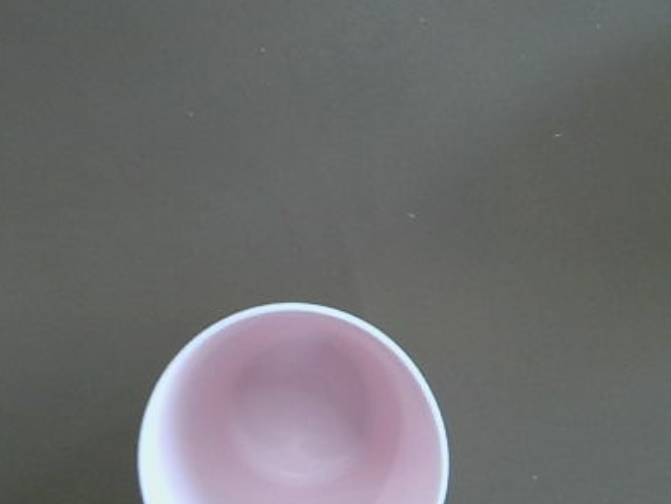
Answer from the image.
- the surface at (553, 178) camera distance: 29 cm
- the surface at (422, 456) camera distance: 22 cm
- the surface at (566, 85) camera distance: 29 cm
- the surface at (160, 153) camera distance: 28 cm
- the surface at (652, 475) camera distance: 28 cm
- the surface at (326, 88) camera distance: 28 cm
